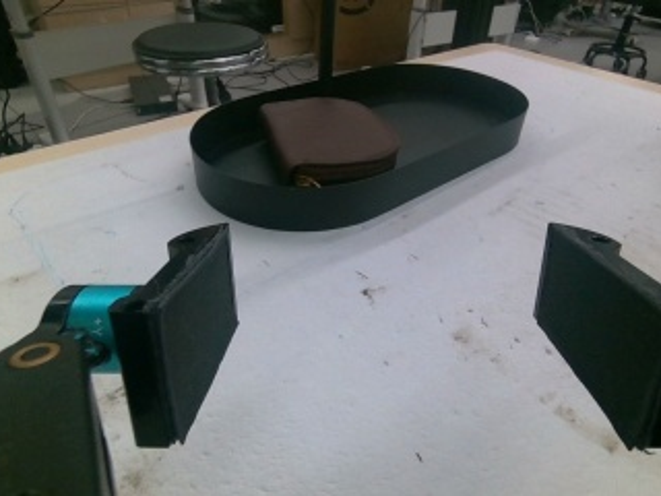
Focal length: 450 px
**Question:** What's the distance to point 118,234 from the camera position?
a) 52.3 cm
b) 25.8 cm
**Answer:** b

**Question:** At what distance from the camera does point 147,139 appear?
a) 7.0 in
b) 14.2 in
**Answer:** b

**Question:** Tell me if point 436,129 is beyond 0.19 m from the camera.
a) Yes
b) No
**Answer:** a

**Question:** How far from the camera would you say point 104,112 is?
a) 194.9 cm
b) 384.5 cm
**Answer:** a

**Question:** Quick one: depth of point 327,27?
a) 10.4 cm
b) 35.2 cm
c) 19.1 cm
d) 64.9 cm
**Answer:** b

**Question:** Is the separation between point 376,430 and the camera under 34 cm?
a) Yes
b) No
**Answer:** a

